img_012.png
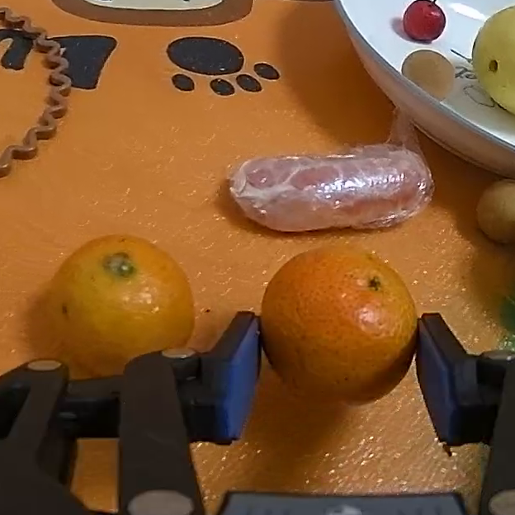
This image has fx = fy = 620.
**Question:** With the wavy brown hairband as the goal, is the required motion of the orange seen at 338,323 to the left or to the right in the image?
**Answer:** Left

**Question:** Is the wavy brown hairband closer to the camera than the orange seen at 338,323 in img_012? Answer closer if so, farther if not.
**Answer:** Farther

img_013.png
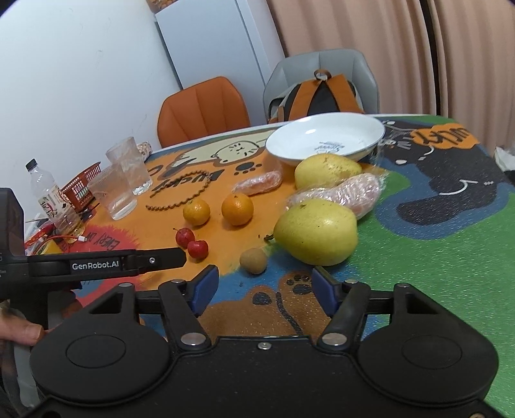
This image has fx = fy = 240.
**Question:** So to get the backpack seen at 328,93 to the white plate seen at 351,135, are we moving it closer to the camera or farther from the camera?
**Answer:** Closer

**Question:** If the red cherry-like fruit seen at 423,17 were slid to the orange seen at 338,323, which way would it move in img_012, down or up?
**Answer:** Down

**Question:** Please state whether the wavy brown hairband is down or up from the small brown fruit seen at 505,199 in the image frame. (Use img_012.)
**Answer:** Up

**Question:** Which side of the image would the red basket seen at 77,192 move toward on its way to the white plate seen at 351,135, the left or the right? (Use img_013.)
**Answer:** Right

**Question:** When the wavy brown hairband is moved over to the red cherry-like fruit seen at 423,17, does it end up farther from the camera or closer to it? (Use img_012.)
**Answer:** Farther

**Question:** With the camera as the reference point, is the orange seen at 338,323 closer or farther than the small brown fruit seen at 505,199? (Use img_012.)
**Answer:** Closer

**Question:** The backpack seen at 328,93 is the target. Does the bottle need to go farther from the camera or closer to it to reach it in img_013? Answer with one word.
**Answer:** Farther

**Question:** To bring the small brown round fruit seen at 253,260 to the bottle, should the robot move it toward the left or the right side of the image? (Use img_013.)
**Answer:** Left

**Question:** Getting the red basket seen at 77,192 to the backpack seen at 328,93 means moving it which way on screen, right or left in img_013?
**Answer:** Right

